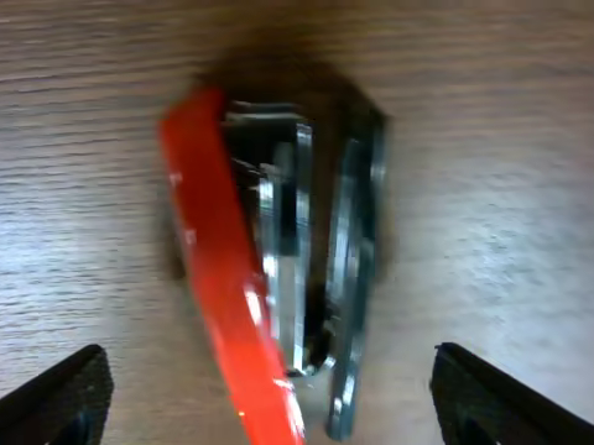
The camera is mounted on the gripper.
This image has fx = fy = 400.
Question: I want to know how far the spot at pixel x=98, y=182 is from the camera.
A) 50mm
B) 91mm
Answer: B

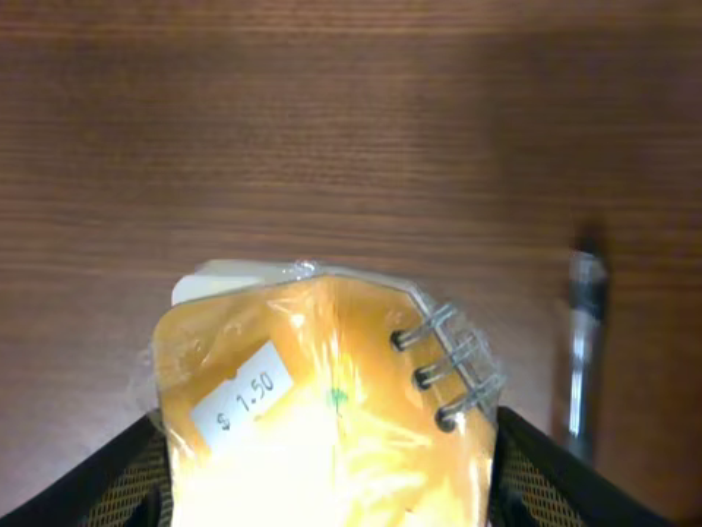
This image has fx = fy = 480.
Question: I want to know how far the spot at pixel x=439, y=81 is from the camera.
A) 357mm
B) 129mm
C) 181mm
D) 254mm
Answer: C

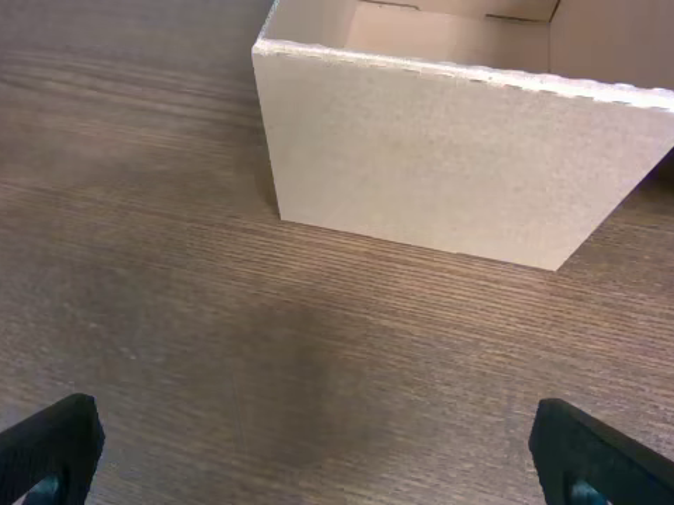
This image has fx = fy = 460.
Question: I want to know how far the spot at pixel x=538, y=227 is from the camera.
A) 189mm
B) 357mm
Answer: A

